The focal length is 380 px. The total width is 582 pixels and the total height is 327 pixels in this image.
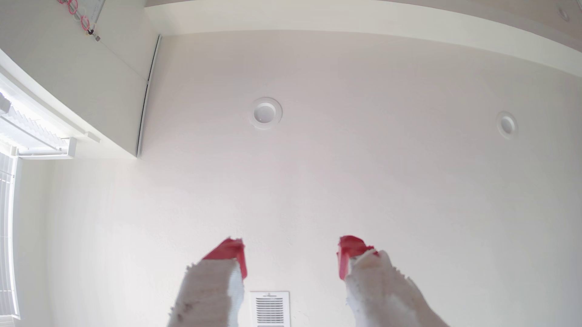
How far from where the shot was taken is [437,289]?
0.850 metres

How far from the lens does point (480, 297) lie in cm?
84.7
